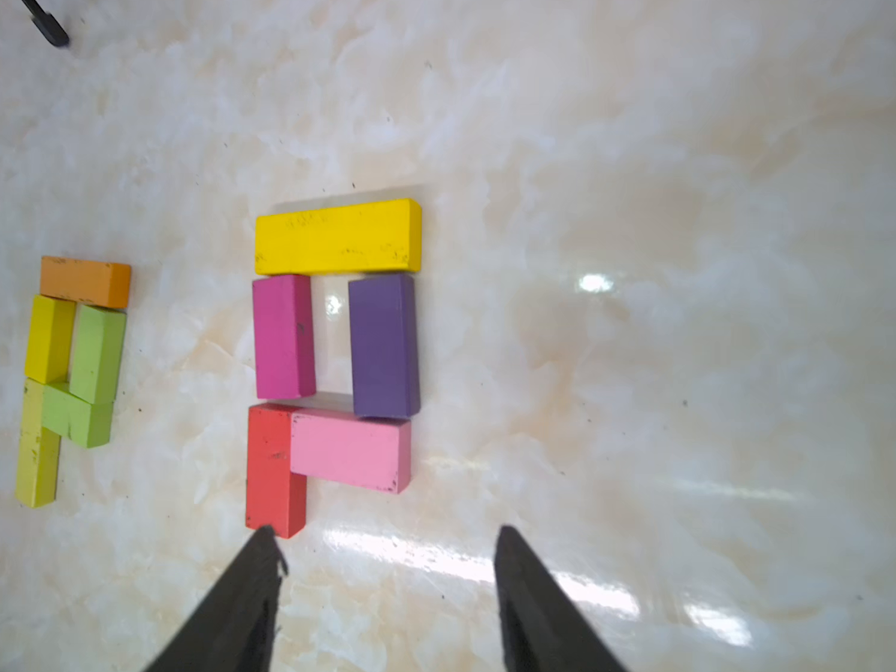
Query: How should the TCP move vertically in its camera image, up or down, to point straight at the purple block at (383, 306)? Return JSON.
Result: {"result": "up"}
